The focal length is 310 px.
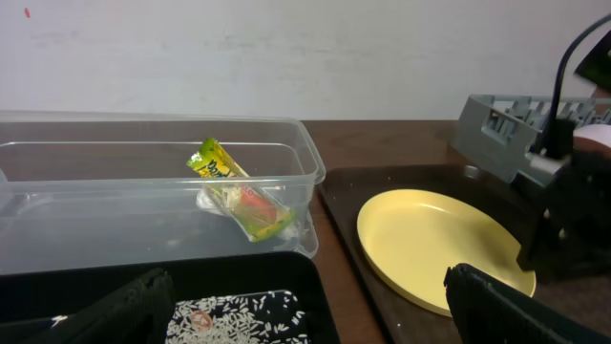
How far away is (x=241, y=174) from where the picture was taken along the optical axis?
12.91 inches

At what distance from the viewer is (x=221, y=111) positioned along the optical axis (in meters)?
0.579

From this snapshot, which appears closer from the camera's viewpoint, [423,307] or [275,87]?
[423,307]

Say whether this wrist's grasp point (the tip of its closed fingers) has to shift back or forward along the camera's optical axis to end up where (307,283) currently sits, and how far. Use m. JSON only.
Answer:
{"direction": "forward", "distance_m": 0.169}

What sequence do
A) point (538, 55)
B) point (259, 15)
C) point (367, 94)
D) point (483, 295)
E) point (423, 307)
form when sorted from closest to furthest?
point (483, 295)
point (423, 307)
point (259, 15)
point (367, 94)
point (538, 55)

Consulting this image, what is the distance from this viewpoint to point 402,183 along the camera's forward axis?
0.464 meters

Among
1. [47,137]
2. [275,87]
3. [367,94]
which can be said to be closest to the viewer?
[47,137]

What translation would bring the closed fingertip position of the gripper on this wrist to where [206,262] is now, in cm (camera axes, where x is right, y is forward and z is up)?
(-8.1, 15.7, -3.9)

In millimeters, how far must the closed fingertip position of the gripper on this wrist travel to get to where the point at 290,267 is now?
182

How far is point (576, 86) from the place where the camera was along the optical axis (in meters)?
0.808

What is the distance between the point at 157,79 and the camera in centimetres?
52.0

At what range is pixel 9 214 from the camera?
22.6 cm

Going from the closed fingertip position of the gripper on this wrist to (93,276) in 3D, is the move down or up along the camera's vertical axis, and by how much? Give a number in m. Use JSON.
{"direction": "down", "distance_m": 0.045}

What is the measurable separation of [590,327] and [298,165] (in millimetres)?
315

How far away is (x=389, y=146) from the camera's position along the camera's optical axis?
579 mm

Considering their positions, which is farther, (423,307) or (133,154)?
(133,154)

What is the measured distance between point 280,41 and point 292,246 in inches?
15.00

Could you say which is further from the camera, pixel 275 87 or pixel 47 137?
pixel 275 87

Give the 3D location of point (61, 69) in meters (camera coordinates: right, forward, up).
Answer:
(-0.382, 0.475, 0.160)

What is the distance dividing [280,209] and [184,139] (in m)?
0.148

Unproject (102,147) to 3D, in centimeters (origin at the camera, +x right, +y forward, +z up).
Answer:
(-22.3, 33.4, 2.7)

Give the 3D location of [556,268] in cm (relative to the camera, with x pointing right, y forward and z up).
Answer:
(21.7, 26.9, -8.4)

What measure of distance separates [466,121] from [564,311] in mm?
371

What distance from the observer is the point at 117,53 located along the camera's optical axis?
0.486m

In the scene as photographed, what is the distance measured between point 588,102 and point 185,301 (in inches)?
32.69

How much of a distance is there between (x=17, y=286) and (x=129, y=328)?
0.222m

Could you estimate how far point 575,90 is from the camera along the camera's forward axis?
81.7 centimetres
